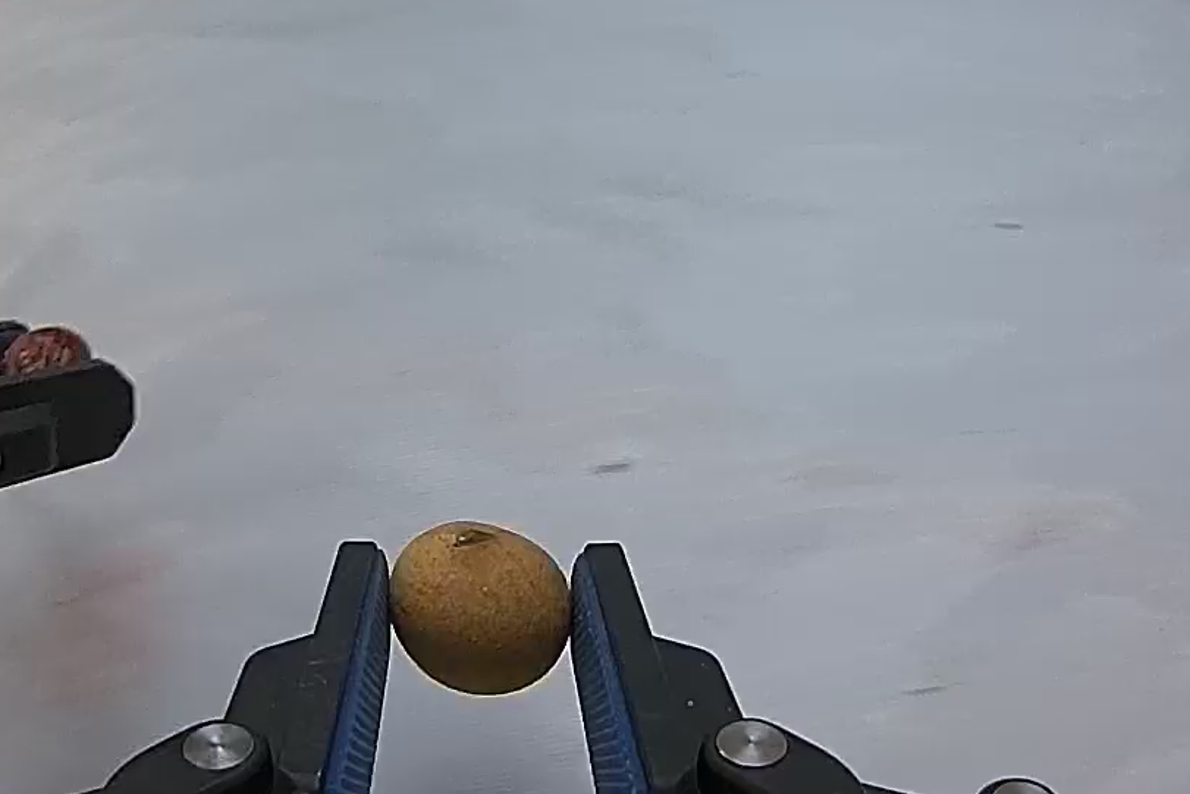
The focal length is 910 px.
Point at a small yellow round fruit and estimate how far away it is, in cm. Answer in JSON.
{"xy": [474, 596], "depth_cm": 11.1}
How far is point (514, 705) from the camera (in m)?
0.15
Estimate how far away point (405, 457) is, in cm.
18.8
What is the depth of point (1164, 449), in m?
0.14
